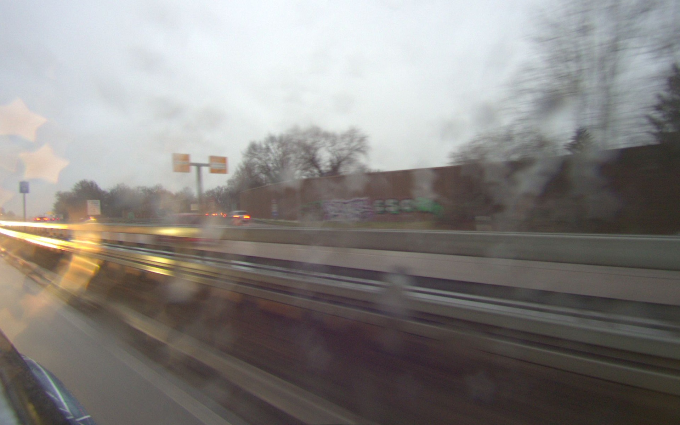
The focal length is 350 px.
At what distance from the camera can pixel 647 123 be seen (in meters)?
16.7

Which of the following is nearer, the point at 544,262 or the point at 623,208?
the point at 544,262

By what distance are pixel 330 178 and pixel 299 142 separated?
28.4ft

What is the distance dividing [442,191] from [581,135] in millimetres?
11753

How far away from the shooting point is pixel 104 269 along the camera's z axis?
9.14 m

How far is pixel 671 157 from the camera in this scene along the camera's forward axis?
18.4m

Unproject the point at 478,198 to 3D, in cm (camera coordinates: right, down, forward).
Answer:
(1162, -100, 2852)

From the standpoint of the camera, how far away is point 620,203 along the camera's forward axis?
775 inches

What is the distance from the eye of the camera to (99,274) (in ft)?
29.2

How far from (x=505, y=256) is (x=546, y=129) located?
24313mm

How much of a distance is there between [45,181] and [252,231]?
73.3ft

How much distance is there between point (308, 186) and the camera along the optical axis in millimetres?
40458

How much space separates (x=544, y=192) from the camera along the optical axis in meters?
23.2

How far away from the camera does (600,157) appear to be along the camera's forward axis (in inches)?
767

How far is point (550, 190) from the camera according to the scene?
2285cm

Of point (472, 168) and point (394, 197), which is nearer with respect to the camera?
point (472, 168)

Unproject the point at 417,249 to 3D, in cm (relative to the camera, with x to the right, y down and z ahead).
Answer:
(70, 32, 298)

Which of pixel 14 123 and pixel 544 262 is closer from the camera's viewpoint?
pixel 544 262

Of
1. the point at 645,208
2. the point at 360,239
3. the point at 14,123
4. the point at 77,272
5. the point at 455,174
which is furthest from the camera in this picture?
the point at 455,174

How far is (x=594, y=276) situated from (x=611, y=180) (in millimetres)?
21847

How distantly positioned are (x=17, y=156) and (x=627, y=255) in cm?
2630

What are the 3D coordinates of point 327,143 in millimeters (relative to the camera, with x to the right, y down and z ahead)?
(-972, -8644, 46293)

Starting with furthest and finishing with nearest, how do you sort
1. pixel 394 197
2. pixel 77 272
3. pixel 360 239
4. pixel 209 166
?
pixel 209 166 → pixel 394 197 → pixel 77 272 → pixel 360 239
